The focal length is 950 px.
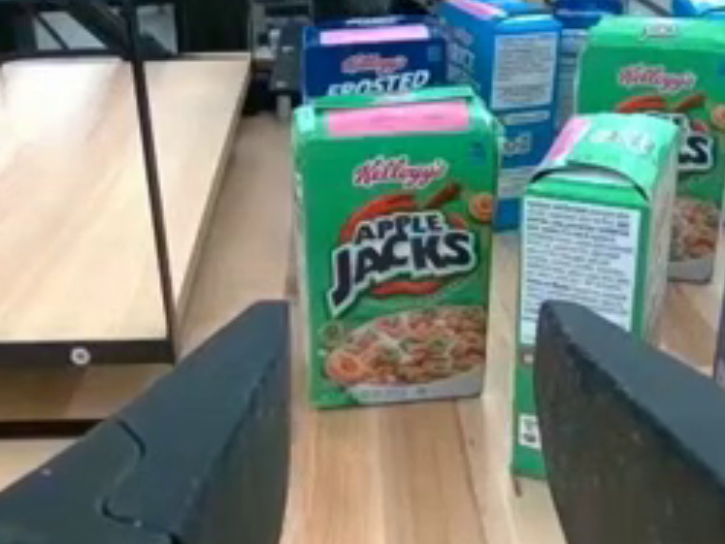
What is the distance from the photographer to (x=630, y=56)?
44.8 centimetres

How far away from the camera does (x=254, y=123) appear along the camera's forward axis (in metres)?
0.721

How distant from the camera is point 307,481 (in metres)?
0.361

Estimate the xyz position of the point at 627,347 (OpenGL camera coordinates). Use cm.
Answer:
(2.6, -0.7, -9.3)

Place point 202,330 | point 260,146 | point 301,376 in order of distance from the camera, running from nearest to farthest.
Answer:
point 301,376, point 202,330, point 260,146

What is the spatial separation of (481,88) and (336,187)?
0.186 metres

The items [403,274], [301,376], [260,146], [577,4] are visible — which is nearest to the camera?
[403,274]

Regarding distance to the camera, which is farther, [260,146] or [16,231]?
[260,146]

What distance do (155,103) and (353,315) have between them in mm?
313

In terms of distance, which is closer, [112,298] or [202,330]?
[112,298]

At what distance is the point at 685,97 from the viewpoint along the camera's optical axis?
1.471 feet

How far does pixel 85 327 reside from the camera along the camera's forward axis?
37.2cm

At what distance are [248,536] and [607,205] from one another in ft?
0.790

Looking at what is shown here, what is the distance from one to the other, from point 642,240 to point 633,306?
25 mm

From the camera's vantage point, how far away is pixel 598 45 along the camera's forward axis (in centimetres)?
45.1

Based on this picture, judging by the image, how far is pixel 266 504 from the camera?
8.8 centimetres

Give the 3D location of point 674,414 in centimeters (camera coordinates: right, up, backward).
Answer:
(2.5, -1.1, -7.8)

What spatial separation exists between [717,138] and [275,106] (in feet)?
1.269

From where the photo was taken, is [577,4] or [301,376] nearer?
[301,376]

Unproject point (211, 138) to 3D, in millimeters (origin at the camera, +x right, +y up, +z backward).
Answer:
(-92, 82, -562)

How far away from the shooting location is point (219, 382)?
83mm

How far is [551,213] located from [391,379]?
0.119 m

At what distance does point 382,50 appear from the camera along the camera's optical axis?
1.541 ft
